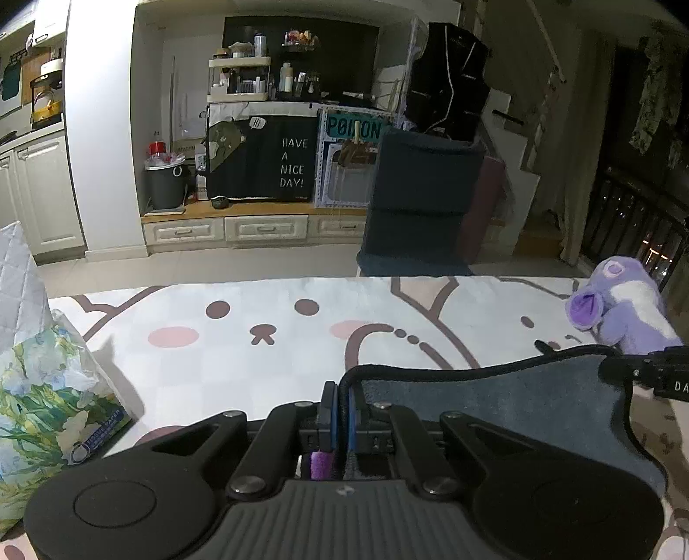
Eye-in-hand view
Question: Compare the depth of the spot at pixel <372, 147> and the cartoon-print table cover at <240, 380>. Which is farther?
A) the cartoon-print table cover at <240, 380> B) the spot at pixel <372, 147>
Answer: B) the spot at pixel <372, 147>

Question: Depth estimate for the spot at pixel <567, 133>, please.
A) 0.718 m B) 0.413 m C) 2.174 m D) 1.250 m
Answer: C) 2.174 m

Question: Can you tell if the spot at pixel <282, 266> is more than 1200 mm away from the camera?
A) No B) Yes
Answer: B) Yes

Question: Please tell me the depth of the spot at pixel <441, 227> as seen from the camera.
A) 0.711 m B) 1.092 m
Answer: B) 1.092 m

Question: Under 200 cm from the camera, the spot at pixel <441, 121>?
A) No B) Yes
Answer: B) Yes

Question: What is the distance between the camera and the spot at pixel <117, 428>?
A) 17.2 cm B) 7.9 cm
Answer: A) 17.2 cm

